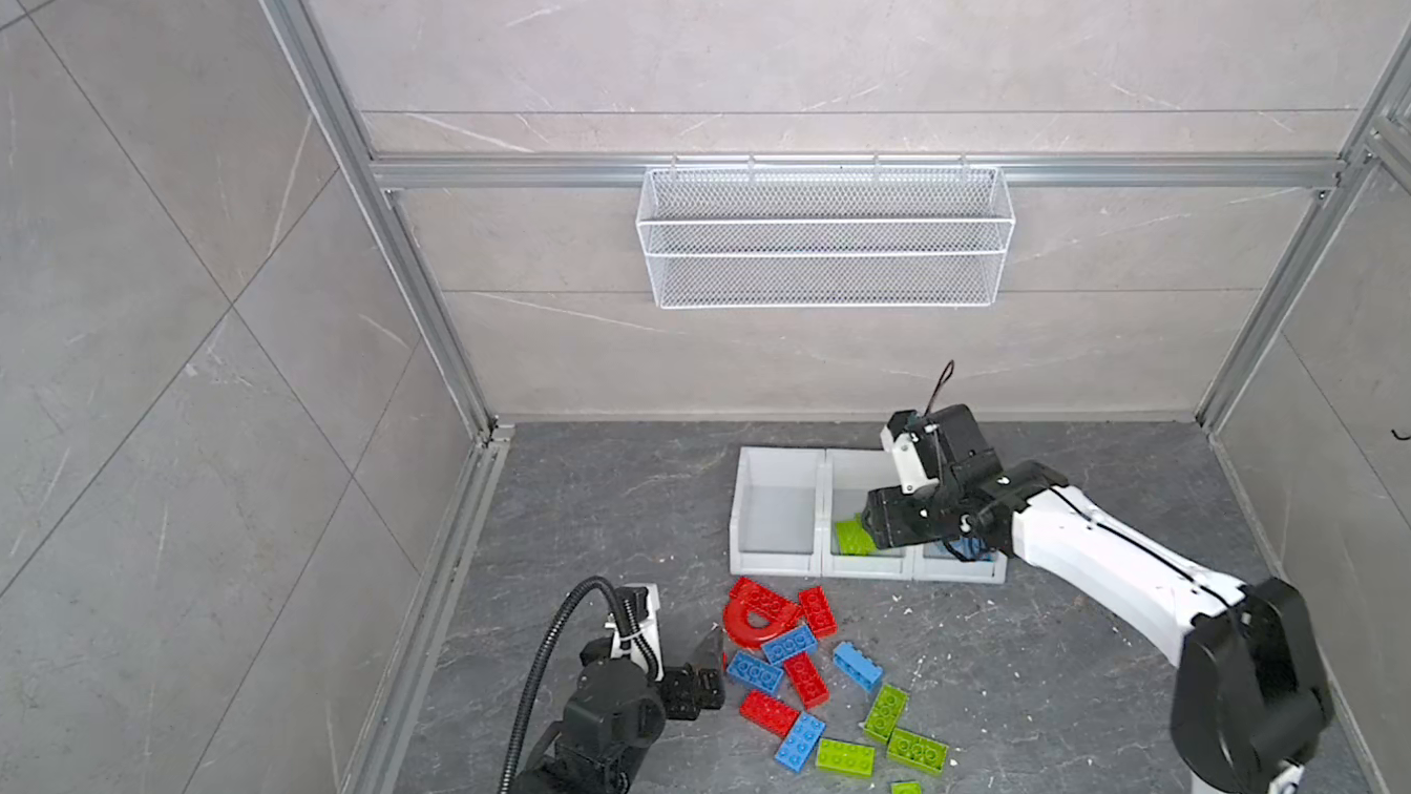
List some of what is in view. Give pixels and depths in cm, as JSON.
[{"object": "white left bin", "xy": [776, 526], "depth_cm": 108.8}, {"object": "red lego brick", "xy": [799, 667], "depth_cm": 93.6}, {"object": "white wire mesh basket", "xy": [946, 249], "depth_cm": 89.7}, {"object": "red lego brick", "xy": [770, 712], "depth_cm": 90.1}, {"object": "blue lego brick", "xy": [755, 673], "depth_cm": 93.3}, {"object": "blue lego brick", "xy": [797, 641], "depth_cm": 95.8}]
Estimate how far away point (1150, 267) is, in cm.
105.8
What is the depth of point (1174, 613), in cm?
52.4
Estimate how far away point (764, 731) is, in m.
0.908
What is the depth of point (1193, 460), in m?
1.196
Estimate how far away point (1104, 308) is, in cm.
110.9
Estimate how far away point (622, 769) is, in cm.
65.1
